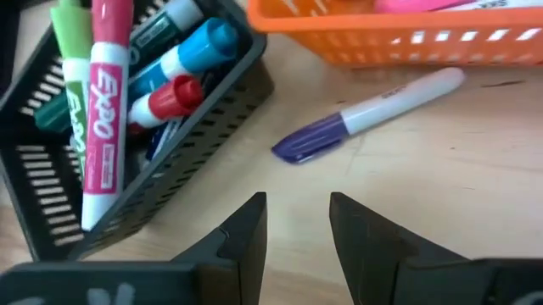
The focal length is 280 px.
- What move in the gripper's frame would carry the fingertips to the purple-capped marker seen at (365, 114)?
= right: 3.1 centimetres, then up: 2.9 centimetres, then forward: 2.5 centimetres
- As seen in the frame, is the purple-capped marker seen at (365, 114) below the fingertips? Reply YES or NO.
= NO
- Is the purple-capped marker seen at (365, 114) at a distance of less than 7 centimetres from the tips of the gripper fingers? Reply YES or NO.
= YES
